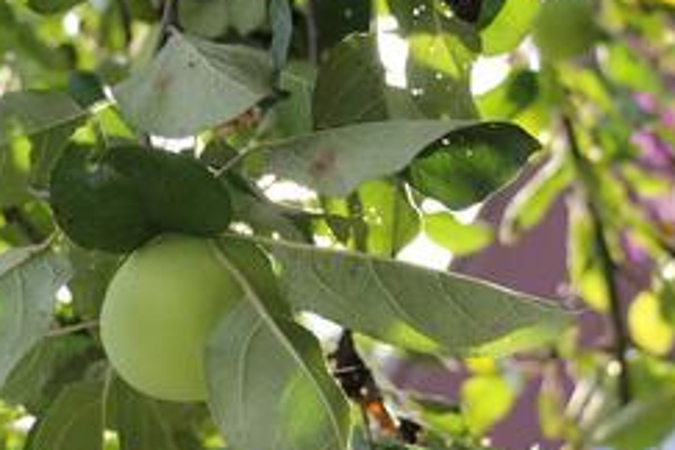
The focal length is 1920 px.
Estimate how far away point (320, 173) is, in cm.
52.1
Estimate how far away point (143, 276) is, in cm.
52.4
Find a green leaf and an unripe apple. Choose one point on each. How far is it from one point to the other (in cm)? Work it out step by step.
Green leaf: at (418, 304), depth ≈ 51.5 cm
Unripe apple: at (176, 309), depth ≈ 51.7 cm
Offset across the image ≈ 6.5 cm
Depth offset = 51.7 - 51.5 = 0.2 cm
Total distance = √(offset across the image² + depth offset²) = √(6.5² + 0.2²) = 6.5 cm
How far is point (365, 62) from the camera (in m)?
0.610
